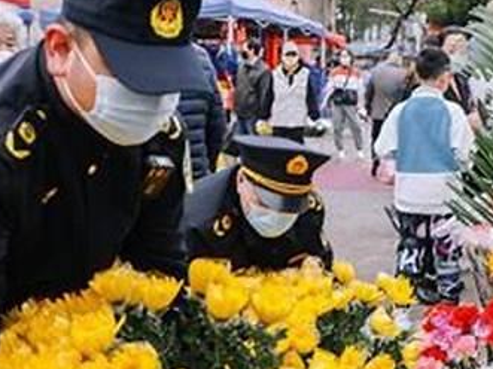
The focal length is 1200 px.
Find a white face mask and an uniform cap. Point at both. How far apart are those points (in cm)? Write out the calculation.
White face mask: pixel (122, 109), depth ≈ 169.1 cm
Uniform cap: pixel (137, 15), depth ≈ 165.9 cm
Gap across the image ≈ 12.9 cm
Depth gap = 169.1 − 165.9 = 3.2 cm
Distance = √(gap across the image² + depth gap²) = √(12.9² + 3.2²) = 13.3 cm
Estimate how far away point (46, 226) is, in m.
1.786
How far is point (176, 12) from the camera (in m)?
1.701
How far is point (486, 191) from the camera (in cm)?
226.3
